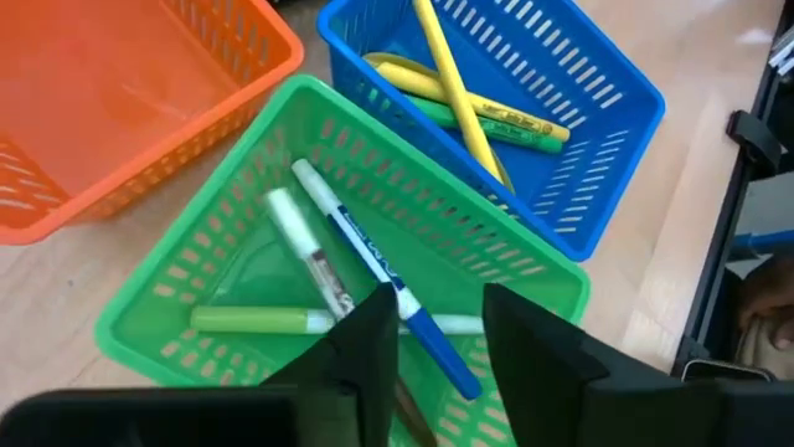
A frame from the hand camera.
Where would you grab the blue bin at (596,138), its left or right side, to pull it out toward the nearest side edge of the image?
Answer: Right
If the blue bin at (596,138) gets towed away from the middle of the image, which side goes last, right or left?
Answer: Left
